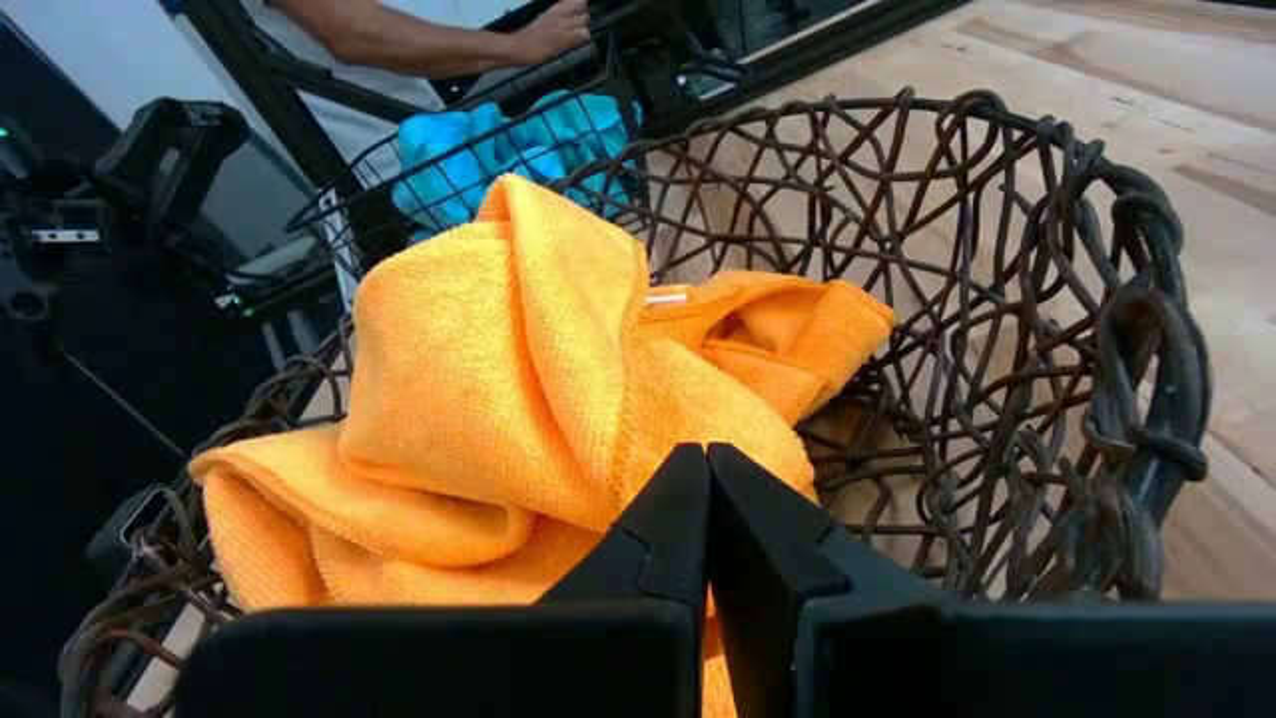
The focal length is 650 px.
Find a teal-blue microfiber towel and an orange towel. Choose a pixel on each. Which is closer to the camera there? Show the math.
Teal-blue microfiber towel: at (569, 136), depth ~ 58.0 cm
Orange towel: at (533, 385), depth ~ 15.7 cm
Compare the depths: 15.7 < 58.0
Closer to the camera: orange towel
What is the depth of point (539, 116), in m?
0.588
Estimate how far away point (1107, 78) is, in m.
0.418
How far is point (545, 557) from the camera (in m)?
0.161
